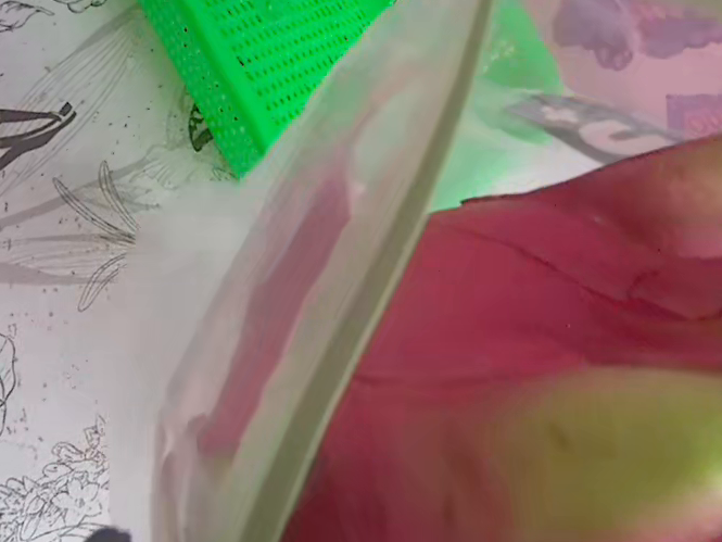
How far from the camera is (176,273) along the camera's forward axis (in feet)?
1.43

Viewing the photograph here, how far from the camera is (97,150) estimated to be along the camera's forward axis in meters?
0.43

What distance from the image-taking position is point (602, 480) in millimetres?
85

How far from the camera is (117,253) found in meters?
0.42

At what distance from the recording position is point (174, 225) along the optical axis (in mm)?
441

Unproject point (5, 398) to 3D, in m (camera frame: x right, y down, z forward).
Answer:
(-0.176, 0.057, 0.369)

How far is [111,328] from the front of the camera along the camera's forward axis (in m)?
0.41

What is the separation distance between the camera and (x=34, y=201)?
39.8cm

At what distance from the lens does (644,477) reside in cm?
8.3

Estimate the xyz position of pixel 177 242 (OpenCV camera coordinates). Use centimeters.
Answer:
(-11.2, -1.8, 43.9)

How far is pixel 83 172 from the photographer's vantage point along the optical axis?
41.8 centimetres
